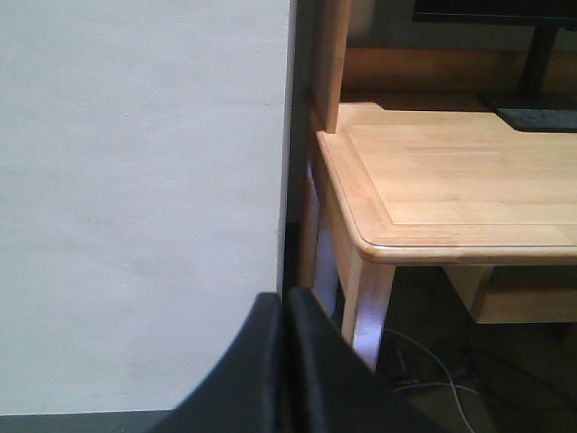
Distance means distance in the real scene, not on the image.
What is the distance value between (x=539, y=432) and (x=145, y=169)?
3.549ft

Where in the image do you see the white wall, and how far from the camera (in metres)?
(125, 182), 0.755 metres

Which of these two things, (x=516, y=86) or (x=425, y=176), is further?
(x=516, y=86)

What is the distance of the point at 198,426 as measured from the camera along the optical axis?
0.066 metres

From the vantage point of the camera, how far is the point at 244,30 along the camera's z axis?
2.142 ft

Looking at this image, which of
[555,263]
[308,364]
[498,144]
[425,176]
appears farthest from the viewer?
[498,144]

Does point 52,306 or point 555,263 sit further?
point 52,306

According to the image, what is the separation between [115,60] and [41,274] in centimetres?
39.6

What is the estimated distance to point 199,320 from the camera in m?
0.908

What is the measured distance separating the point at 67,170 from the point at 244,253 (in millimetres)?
308

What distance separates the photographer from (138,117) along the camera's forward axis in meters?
0.703

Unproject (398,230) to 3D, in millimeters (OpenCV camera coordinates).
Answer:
(117, 15, 523)

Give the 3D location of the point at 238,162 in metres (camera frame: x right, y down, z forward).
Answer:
(-0.078, -0.082, 0.753)

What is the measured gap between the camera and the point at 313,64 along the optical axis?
0.827 m

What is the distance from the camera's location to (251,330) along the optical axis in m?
0.097

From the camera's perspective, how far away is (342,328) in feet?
2.050

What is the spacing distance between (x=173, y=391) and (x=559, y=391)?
96.9 cm

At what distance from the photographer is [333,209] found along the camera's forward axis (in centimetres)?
63.0
